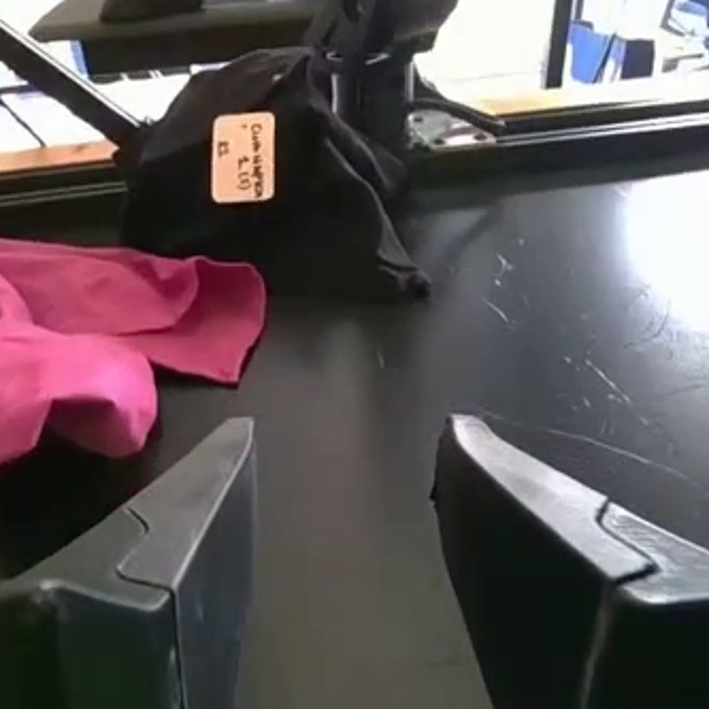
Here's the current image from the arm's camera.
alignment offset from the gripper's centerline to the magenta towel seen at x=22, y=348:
left by 113mm; down by 45mm
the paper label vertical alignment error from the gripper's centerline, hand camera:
up by 11mm
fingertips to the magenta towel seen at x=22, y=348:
194mm
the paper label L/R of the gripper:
left
